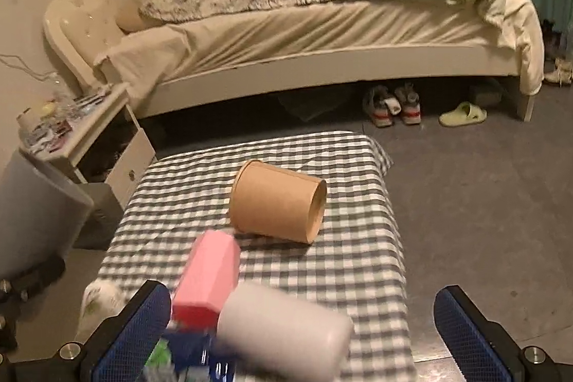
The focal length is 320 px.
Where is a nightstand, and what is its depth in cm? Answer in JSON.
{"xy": [97, 135], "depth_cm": 96.1}
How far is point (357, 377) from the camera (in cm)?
24.6
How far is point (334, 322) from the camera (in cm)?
22.9
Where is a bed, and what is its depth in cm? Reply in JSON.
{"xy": [304, 37], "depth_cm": 107.5}
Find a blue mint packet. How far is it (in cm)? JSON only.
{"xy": [191, 377], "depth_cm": 21.3}
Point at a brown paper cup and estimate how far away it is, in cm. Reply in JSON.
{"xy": [279, 207], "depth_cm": 32.2}
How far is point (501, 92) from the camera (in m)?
1.336
